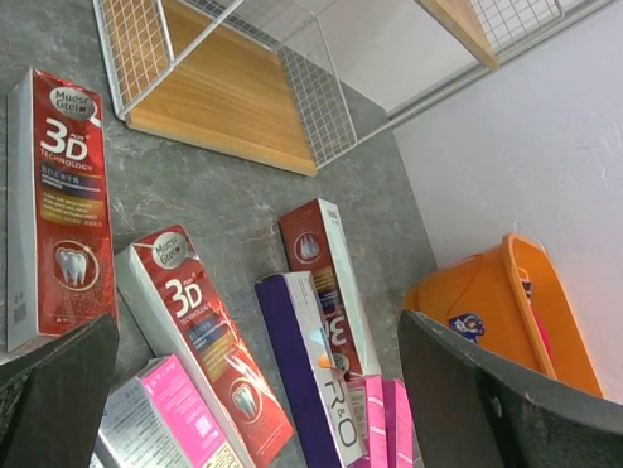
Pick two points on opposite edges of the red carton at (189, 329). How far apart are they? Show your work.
Real span ≈ 19.3 cm
Opposite edges: (140, 239), (265, 467)
Apparent span = √((265 - 140)² + (467 - 239)²) = 260 px
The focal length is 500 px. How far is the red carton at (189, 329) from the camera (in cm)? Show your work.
Distance from the camera = focal length × real span / apparent span = 500 × 19.3 / 260 = 37.1 cm
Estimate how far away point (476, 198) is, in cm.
90.6
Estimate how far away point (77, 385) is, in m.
0.117
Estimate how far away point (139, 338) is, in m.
0.377
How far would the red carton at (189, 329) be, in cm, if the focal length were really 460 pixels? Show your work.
Distance from the camera = focal length × real span / apparent span = 460 × 19.3 / 260 = 34.1 cm
